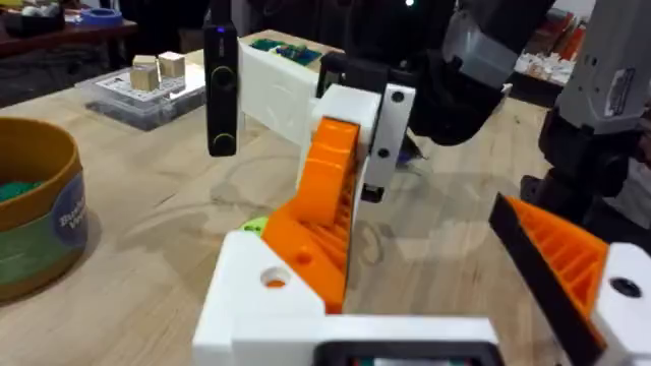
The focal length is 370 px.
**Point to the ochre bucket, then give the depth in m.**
<37, 212>, 0.260 metres

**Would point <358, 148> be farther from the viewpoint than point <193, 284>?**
Nope.

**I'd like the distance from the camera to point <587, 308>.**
0.109 metres.

